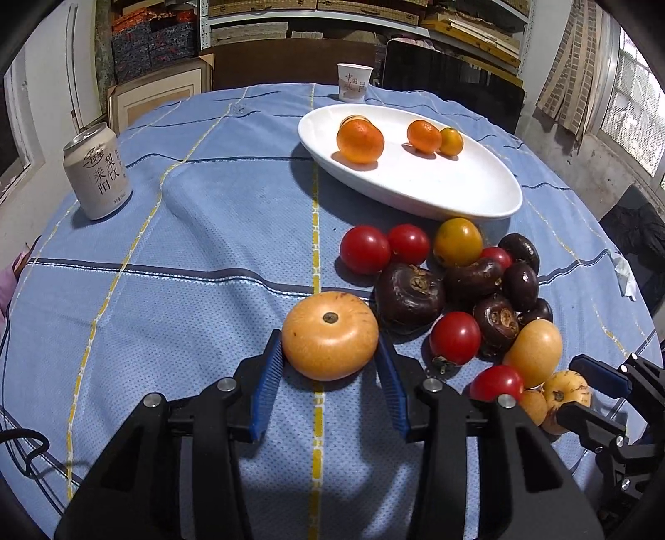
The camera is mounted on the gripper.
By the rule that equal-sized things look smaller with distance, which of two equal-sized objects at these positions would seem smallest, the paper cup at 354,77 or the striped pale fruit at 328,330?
the paper cup
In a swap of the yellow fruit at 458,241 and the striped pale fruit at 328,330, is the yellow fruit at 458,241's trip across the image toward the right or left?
left
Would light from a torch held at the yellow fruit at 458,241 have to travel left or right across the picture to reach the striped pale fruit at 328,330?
left
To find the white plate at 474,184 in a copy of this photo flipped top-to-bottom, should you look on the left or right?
right
